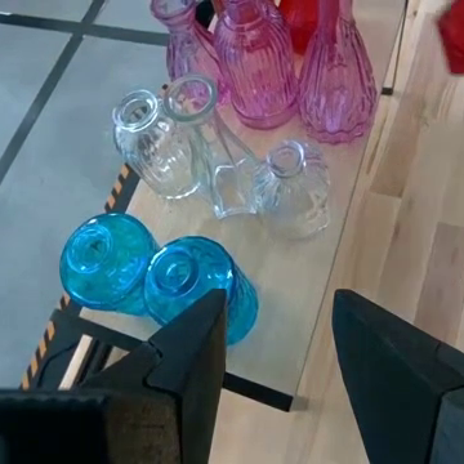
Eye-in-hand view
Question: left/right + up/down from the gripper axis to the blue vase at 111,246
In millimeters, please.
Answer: Shift 101 mm left and 46 mm down.

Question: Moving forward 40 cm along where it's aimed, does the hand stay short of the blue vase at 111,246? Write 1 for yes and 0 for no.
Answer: 0

